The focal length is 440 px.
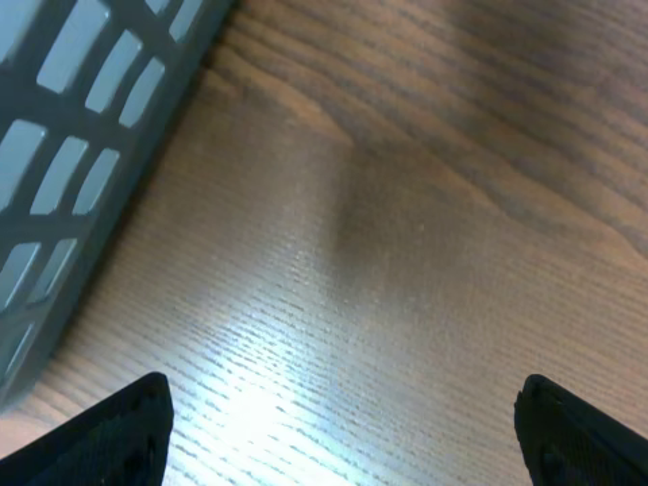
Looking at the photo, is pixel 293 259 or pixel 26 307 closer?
pixel 26 307

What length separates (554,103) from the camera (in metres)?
0.20

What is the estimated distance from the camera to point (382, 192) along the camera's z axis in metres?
0.21

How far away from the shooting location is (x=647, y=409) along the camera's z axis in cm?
19.6

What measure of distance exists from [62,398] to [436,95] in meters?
0.23

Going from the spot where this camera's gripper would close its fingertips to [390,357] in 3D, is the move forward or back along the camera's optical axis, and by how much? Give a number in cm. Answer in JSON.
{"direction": "forward", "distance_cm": 11.1}

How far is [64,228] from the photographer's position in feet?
0.52

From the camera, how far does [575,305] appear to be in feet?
0.65

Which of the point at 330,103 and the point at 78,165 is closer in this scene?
the point at 78,165

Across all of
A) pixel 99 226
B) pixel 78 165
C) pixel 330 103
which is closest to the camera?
pixel 78 165

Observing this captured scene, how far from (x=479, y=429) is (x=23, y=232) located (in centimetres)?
20.0

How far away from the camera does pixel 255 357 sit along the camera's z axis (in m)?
0.21

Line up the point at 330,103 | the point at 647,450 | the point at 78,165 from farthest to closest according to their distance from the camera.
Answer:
the point at 330,103, the point at 78,165, the point at 647,450

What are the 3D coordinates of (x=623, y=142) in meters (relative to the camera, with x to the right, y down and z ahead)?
(0.139, -0.047, 0.197)

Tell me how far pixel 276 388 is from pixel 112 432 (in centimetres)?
14.1

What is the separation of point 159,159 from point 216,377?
10.9 centimetres

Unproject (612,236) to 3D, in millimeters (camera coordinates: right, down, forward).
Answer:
(134, -3, 197)

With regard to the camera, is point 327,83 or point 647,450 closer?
point 647,450

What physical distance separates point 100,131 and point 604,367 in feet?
0.76

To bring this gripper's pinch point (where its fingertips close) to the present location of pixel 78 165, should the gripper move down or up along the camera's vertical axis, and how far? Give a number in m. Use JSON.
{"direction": "up", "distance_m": 0.059}

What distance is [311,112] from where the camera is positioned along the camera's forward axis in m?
0.21

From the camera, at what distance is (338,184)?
209 millimetres

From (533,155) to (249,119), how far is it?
0.446 ft

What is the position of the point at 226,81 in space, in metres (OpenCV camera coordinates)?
(-0.047, -0.078, 0.213)

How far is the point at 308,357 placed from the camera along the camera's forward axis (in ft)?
0.69

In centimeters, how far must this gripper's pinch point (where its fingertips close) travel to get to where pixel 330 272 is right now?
11.6

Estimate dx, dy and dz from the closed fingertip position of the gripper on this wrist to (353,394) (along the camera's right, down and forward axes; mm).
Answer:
(11, 38, 113)
